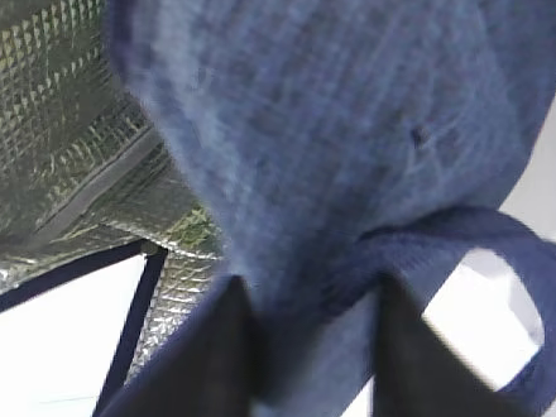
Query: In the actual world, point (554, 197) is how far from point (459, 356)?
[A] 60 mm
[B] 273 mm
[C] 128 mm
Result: C
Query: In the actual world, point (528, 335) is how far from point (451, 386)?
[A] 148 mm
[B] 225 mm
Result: A
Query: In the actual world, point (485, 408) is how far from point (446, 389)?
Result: 6 mm
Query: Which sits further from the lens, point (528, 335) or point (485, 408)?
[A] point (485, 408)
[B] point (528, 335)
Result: B
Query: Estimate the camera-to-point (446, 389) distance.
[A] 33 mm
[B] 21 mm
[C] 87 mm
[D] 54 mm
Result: C
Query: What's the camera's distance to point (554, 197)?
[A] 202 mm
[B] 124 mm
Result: A
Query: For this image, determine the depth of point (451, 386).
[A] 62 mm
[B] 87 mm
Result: B
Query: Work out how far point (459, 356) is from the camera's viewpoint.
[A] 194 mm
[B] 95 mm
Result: B
